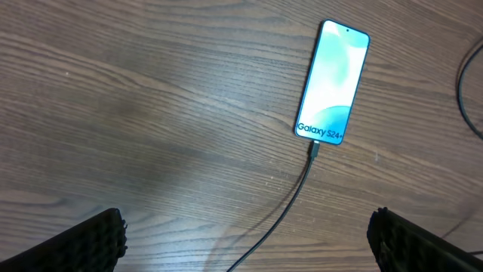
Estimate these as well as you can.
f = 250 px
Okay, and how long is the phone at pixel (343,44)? Around 0.155m
